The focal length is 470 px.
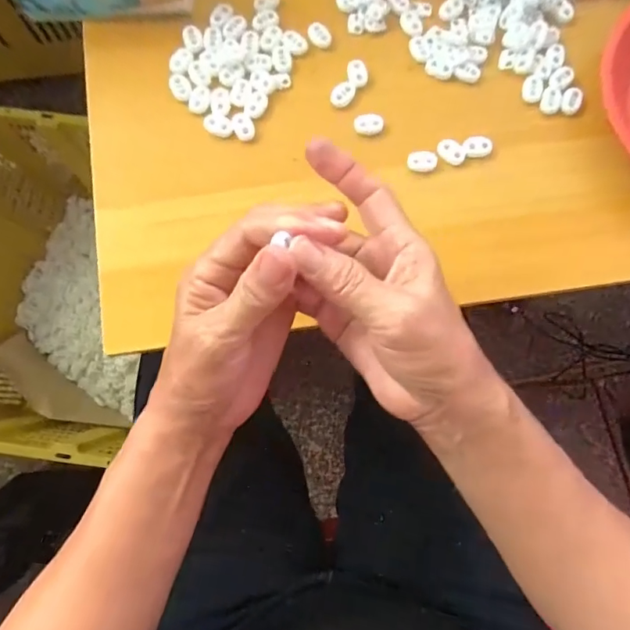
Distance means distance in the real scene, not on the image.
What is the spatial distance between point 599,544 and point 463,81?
34.0 centimetres

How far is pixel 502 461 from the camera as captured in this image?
0.815ft

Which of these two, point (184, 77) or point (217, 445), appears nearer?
point (217, 445)

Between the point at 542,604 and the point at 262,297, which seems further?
the point at 542,604

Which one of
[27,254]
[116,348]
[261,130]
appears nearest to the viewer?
[116,348]

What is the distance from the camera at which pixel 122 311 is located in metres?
0.339

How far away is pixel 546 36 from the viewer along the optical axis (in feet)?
1.242

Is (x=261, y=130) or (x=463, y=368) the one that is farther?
(x=261, y=130)

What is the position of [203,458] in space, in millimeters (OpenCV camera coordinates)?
(-66, 85, 275)

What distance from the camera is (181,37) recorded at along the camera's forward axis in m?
0.377

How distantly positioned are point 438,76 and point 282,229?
0.241 meters

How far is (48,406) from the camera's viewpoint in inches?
27.27

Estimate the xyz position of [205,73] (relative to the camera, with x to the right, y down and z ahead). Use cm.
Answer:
(-8.6, -19.2, 37.0)

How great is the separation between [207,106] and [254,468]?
353mm

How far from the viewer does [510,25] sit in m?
0.377

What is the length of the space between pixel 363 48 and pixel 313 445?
64.4 centimetres

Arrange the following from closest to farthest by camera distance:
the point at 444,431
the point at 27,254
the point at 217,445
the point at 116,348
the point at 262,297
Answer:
1. the point at 262,297
2. the point at 444,431
3. the point at 217,445
4. the point at 116,348
5. the point at 27,254

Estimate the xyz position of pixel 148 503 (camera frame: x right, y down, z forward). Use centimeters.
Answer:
(-9.3, 10.6, 26.0)

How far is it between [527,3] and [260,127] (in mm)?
237

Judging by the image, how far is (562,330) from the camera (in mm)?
854

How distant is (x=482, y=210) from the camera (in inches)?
14.33

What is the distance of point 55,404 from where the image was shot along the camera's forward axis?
704 millimetres

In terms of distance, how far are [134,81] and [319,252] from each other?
25.4cm
